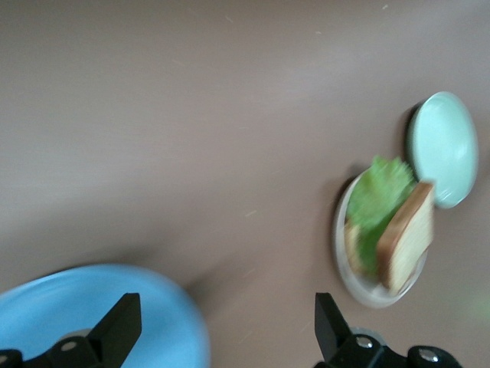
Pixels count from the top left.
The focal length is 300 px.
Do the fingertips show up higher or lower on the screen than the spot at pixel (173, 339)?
higher
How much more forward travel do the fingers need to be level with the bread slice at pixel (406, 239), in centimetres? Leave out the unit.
20.7
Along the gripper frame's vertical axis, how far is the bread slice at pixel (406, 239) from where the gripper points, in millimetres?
down by 22
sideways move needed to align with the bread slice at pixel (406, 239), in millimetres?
right by 210
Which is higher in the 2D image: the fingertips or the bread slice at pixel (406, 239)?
the bread slice at pixel (406, 239)
